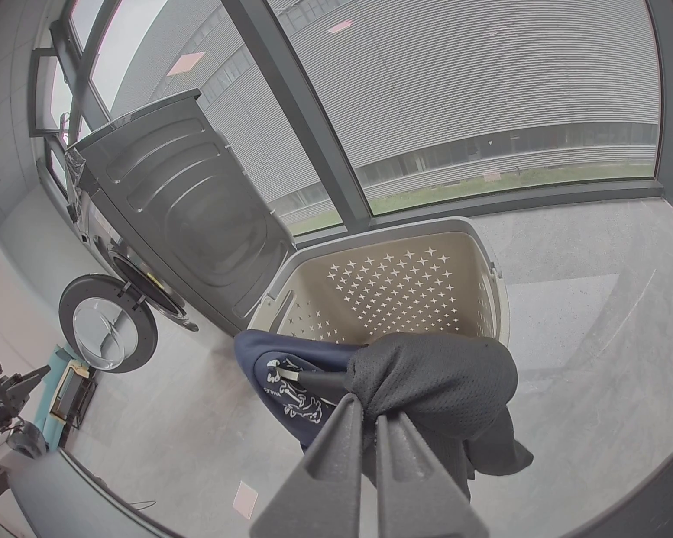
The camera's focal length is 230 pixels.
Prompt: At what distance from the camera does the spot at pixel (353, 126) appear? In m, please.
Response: About 0.825 metres

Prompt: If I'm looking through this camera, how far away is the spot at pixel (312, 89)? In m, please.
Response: About 0.749 metres

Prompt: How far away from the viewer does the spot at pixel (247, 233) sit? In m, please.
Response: About 0.654 metres

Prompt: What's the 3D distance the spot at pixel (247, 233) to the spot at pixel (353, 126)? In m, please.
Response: About 0.601 metres

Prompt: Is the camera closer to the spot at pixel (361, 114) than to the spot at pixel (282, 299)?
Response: Nope

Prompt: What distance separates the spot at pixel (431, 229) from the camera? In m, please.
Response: About 0.343 metres

